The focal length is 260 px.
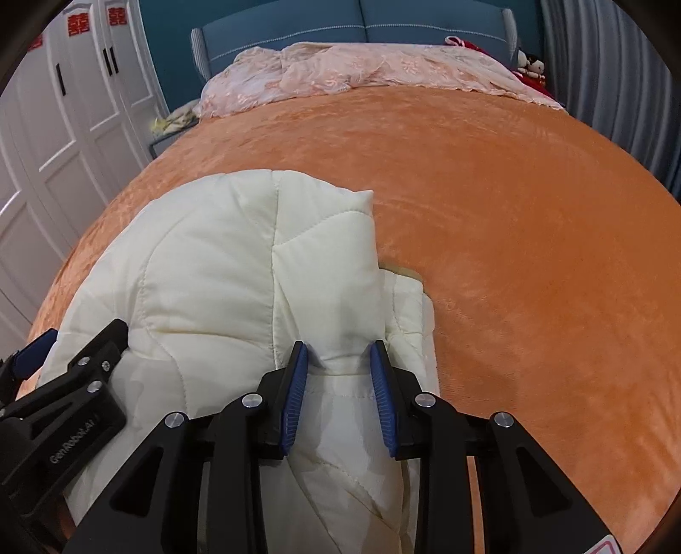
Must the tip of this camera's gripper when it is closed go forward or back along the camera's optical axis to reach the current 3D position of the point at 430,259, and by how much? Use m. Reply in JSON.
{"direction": "forward", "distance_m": 0.071}

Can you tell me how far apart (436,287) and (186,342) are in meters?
0.16

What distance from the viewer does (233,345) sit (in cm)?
10.5

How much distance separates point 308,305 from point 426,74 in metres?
1.16

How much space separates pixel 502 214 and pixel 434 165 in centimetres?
12.1

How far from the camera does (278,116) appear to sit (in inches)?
24.89

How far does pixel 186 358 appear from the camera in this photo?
9.5cm

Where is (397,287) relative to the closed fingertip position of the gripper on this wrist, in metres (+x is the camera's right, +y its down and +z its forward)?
(0.028, -0.036, 0.010)

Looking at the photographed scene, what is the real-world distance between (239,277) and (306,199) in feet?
0.16

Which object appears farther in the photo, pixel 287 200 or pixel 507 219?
pixel 507 219

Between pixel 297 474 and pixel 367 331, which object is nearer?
pixel 297 474

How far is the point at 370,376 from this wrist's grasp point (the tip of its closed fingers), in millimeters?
22

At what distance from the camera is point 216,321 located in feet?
0.35

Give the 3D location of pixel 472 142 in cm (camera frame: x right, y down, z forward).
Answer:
(21.7, -23.8, 35.4)

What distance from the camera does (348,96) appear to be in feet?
2.27

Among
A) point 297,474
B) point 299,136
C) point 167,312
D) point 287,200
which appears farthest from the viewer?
point 299,136

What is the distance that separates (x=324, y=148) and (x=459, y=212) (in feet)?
0.83

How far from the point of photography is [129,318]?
107 mm

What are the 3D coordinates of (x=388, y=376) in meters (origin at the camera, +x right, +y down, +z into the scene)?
(0.017, 0.032, 0.089)

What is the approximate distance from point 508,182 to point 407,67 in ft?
3.04

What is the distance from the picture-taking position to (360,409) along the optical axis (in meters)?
0.10

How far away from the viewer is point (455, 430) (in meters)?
0.06

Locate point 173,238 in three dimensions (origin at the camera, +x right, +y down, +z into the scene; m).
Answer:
(-0.087, -0.025, 0.115)

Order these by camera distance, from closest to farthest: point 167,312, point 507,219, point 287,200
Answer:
point 167,312, point 287,200, point 507,219

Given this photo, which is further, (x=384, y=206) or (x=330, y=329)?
(x=384, y=206)

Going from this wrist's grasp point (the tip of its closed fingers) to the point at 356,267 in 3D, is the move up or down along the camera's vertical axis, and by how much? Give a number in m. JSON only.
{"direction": "up", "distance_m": 0.045}

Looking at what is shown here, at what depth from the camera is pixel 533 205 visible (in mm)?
230
